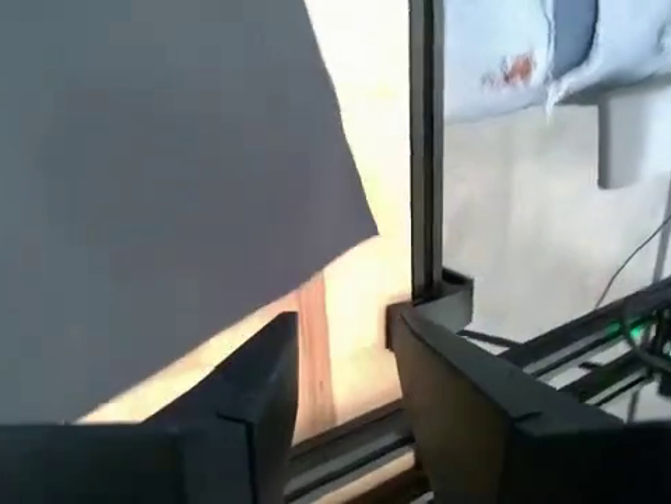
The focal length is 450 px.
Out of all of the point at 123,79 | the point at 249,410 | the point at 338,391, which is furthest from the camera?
the point at 338,391

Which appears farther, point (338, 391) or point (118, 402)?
point (338, 391)

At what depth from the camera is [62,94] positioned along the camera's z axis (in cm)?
14.3

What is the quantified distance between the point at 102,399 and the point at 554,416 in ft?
0.57

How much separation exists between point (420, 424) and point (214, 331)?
4.83 inches

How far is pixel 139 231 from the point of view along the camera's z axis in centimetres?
16.7

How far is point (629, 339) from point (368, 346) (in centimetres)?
21.5

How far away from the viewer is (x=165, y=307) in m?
0.18

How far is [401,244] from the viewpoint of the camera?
9.14 inches

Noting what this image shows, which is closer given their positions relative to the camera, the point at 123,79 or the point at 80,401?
the point at 123,79

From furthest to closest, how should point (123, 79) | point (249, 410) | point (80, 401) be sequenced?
point (80, 401) > point (123, 79) > point (249, 410)

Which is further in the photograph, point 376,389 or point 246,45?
point 376,389

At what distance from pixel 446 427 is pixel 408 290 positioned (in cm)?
16.5

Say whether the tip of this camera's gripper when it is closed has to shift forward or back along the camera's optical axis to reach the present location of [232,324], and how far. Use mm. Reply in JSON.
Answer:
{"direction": "forward", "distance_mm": 87}

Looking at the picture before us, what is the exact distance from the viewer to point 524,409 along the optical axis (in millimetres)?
64

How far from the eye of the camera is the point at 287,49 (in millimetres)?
175

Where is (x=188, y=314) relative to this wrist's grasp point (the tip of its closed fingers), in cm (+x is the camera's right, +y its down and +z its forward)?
(-6.6, 0.6, 7.6)

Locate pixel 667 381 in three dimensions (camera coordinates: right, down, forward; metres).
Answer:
(0.245, 0.096, 0.342)

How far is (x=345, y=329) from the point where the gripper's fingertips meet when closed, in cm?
12.1

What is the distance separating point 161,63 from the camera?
0.507ft

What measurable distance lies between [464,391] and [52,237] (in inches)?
5.76

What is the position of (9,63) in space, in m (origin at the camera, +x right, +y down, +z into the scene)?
(-0.100, -0.058, 0.134)

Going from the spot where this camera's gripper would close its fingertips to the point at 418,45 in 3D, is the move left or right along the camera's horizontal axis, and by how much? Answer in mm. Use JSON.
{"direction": "right", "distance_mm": 32}

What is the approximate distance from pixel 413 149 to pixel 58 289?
0.16 metres

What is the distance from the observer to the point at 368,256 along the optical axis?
224 millimetres

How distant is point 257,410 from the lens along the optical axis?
0.06m

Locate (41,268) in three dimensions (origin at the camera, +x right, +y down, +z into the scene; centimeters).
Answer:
(-10.4, 0.6, 15.3)
